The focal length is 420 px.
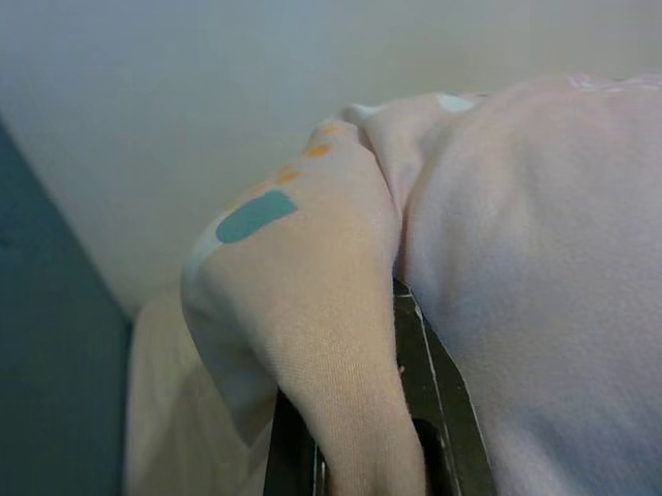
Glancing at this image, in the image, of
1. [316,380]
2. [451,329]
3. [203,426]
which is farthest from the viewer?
[203,426]

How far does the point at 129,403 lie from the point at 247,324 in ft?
2.406

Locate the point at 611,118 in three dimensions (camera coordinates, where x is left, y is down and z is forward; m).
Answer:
(-0.066, -0.031, 0.099)

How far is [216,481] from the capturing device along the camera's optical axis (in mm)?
567

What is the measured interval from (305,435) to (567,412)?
0.140ft

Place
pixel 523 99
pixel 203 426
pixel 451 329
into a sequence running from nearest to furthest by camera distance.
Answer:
pixel 451 329
pixel 523 99
pixel 203 426

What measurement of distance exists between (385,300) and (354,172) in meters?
0.041

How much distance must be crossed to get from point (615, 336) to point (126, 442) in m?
0.715

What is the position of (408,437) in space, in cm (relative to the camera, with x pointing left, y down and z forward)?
(-1.1, 2.7, 5.9)

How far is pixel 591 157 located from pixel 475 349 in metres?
0.049

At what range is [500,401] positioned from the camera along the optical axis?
7.3cm

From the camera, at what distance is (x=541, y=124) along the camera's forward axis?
0.342 ft

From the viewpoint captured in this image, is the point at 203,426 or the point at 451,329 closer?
the point at 451,329

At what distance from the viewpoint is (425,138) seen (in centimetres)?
11.4

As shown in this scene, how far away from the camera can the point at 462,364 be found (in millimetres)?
80

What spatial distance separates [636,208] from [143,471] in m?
0.691

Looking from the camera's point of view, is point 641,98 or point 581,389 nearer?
point 581,389

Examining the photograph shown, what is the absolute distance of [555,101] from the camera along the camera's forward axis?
0.366 feet

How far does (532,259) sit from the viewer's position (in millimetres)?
80

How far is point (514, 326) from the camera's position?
3.06 inches

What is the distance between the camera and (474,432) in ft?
0.200

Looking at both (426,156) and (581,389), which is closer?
(581,389)

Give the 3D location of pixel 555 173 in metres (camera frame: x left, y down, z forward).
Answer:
(-0.048, -0.016, 0.090)
